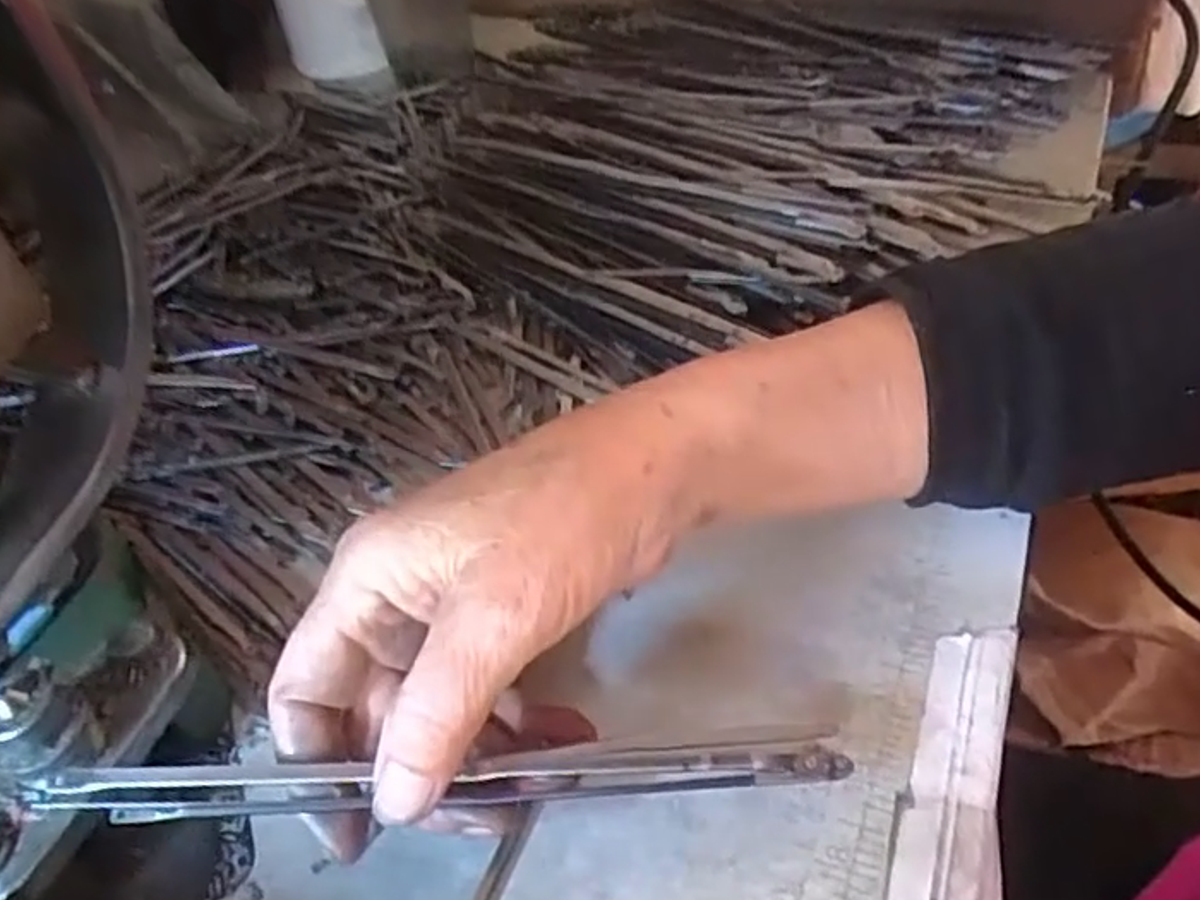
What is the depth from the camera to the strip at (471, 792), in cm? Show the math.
Edges: (21, 802), (853, 766)
Real size parallel to the image plane ≈ 20.1 cm
Size in the image = sqrt((853 - 21)^2 + (802 - 766)^2) = 833 px
Focal length ≈ 1010 px
Depth = focal length * real size / size in the image = 1010 * 20.1 / 833 = 24.4 cm
